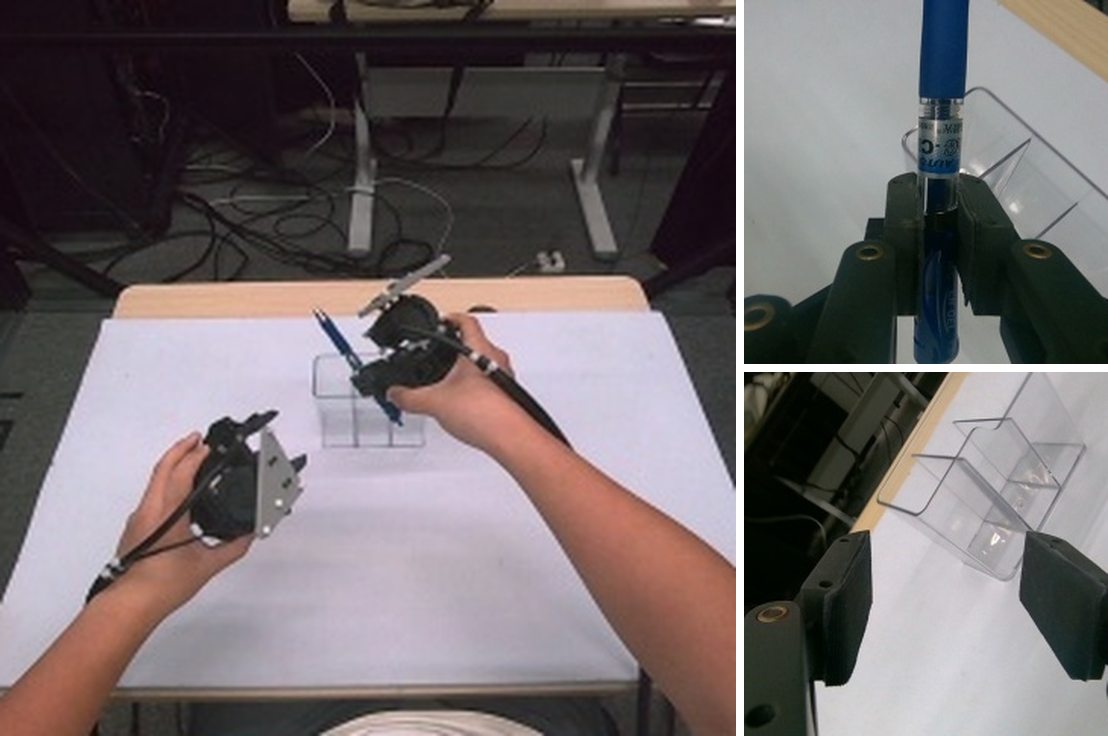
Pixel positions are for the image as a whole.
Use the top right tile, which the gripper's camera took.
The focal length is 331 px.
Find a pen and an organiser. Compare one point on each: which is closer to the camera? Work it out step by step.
Pen: pixel (941, 91), depth ≈ 8.8 cm
Organiser: pixel (1069, 205), depth ≈ 26.2 cm
Depths: 8.8 < 26.2
Answer: pen
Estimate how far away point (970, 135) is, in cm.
29.5
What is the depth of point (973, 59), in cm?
33.2
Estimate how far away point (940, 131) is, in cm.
9.0
